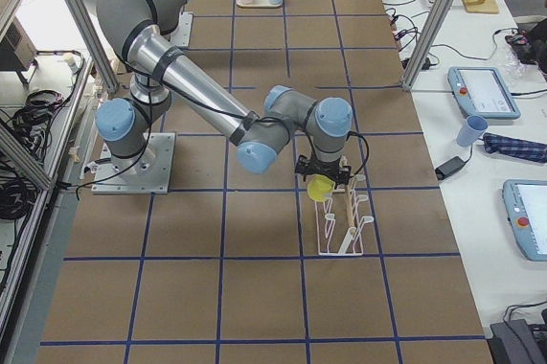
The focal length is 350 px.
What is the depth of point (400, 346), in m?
0.935
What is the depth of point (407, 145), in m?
1.269
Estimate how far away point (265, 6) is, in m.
1.690
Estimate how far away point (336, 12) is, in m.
1.671
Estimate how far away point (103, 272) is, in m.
1.042
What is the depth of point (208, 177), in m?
1.206
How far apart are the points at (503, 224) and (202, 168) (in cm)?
103.9
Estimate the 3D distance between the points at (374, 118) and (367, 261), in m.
0.586
